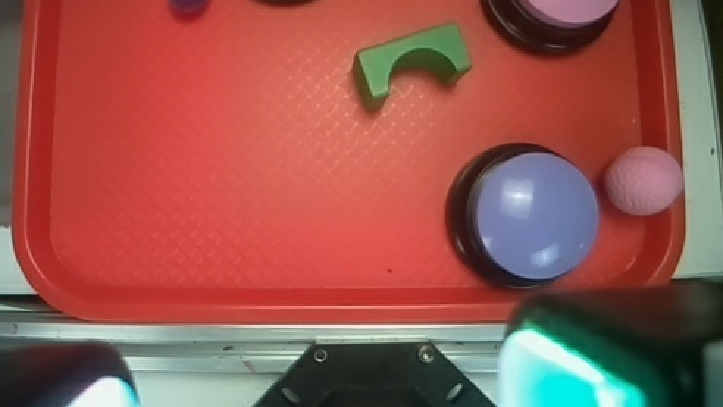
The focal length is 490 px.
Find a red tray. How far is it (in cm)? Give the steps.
Position in the image: (249, 237)
Endpoints: (19, 84), (675, 84)
Size in pixels = 675 - 19 = 656 px
True size ≈ 41.5 cm
Depth = focal length × true size / size in pixels = 490 × 41.5 / 656 = 31.0 cm
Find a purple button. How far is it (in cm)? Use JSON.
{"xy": [537, 215], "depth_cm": 26.5}
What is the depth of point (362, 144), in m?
0.306
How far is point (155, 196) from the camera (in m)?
0.302
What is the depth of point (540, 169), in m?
0.268
